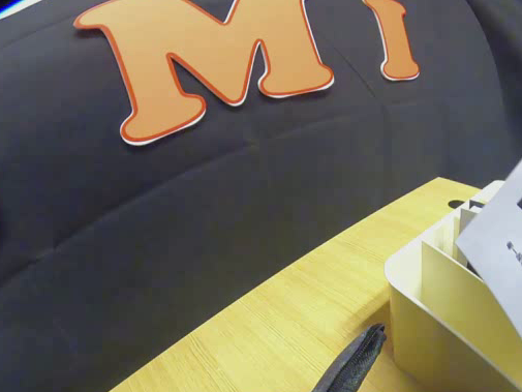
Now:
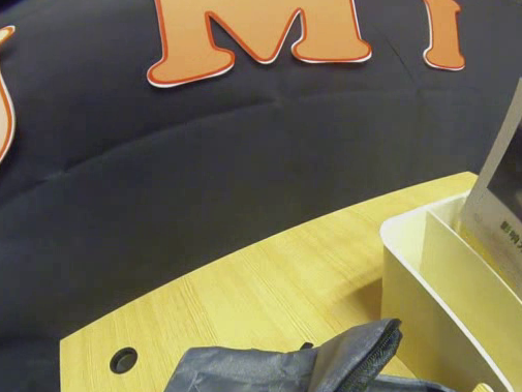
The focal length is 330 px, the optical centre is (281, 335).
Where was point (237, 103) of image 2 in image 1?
[214, 152]
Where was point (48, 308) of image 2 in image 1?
[60, 385]
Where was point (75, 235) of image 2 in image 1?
[77, 310]
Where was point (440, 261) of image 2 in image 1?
[442, 288]
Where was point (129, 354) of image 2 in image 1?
out of view
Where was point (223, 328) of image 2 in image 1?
[244, 382]
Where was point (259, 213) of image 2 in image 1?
[253, 259]
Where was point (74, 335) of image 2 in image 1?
out of view
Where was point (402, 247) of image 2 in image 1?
[405, 282]
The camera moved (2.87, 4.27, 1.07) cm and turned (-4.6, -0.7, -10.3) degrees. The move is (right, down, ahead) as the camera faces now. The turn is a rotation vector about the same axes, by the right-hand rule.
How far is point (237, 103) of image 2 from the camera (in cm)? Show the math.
In image 1: (214, 152)
Lens distortion: too large to triangulate
Depth ≈ 36.1 cm
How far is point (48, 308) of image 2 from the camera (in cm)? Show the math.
In image 1: (60, 385)
Lens distortion: too large to triangulate
Depth ≈ 48.1 cm
